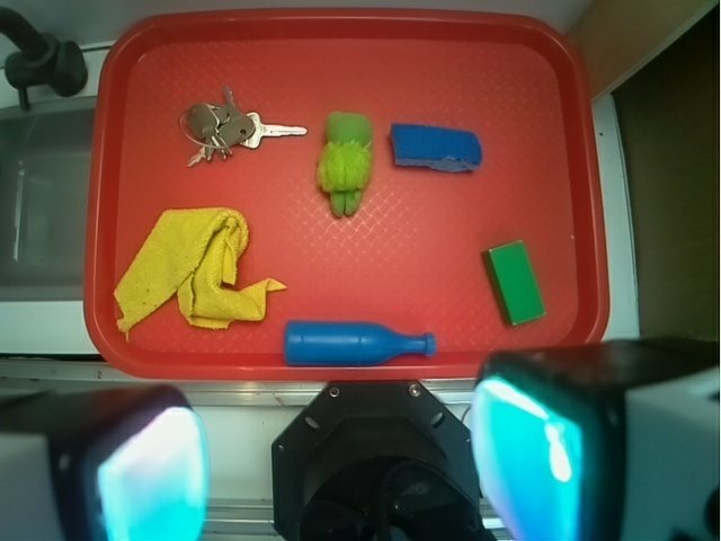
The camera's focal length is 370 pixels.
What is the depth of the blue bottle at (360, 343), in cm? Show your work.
Actual size ≈ 11.2 cm
Edge pixels: (284, 343), (436, 343)
Size in the image = 436 - 284 = 152 px
Depth = focal length × actual size / size in the image = 370 × 11.2 / 152 = 27.3 cm
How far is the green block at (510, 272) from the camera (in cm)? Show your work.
Actual size ≈ 6.2 cm
Edge pixels: (502, 246), (526, 322)
Size in the image = √((526 - 502)² + (322 - 246)²) = 80 px
Depth = focal length × actual size / size in the image = 370 × 6.2 / 80 = 28.7 cm
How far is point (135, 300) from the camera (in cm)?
29.1
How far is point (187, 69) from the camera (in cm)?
31.3
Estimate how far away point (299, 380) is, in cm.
28.1
